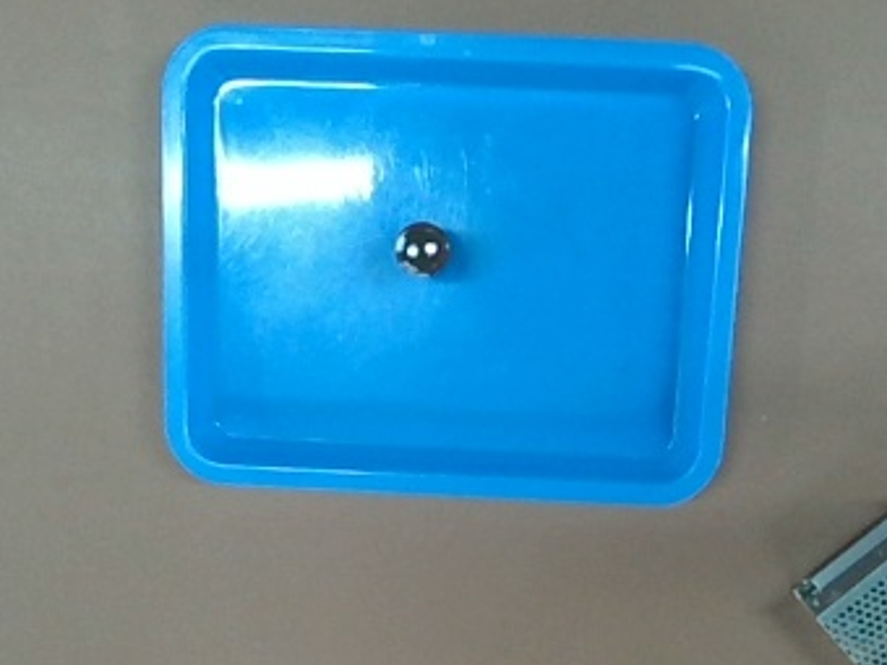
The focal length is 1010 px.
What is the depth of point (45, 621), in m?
0.661
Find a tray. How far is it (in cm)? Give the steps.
Pixel: (434, 50)
Endpoints: (163, 254), (739, 277)
Size in the image = sqrt((739 - 163)**2 + (277 - 254)**2) = 576 px
True size ~ 33.7 cm
Distance = focal length * true size / size in the image = 1010 * 33.7 / 576 = 59.1 cm
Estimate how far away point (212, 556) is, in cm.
65.1
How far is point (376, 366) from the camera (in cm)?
62.5
